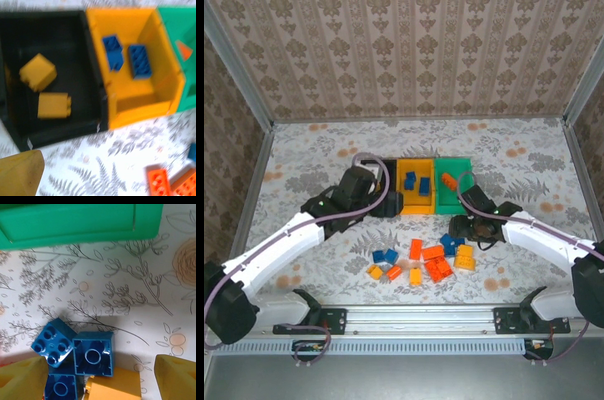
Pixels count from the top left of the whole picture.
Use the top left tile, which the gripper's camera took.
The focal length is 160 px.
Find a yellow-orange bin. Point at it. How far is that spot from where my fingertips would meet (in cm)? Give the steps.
Where the fingertips would meet: pixel (122, 156), depth ≈ 9.4 cm
Yellow-orange bin: pixel (143, 110), depth ≈ 24.6 cm
Ahead = object depth - fingertip depth = 24.6 - 9.4 = 15.2 cm
Right of the fingertips ≈ 3.5 cm
Down from the fingertips ≈ -1.6 cm
Total distance = √(ahead² + right² + down²) = √(15.2² + 3.5² + (-1.6)²) = 15.7 cm
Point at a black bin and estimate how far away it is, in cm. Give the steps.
Pixel: (61, 134)
Edge pixels: (44, 11), (56, 142)
Size in the image = √((56 - 44)² + (142 - 11)²) = 132 px
Real size ≈ 17.7 cm
Distance from the camera = focal length · real size / size in the image = 160 · 17.7 / 132 = 21.5 cm
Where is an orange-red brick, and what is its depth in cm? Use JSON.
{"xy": [184, 50], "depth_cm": 31.5}
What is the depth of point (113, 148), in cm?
26.2
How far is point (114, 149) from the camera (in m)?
0.262
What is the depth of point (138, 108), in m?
0.242
